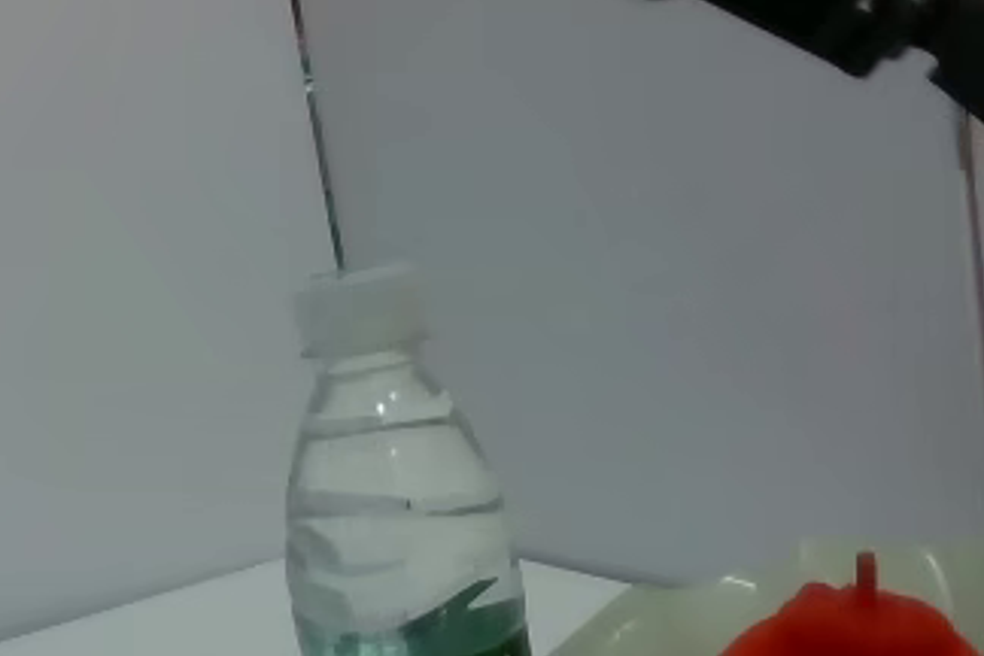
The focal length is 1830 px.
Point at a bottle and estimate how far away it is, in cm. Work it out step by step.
Pixel: (405, 578)
Endpoints: (300, 632), (521, 594)
Size in the image = √((521 - 300)² + (632 - 594)²) = 224 px
True size ≈ 5.7 cm
Depth = focal length · true size / size in the image = 1830 · 5.7 / 224 = 46.6 cm
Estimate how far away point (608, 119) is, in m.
0.709
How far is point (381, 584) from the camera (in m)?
0.450
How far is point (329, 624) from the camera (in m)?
0.457
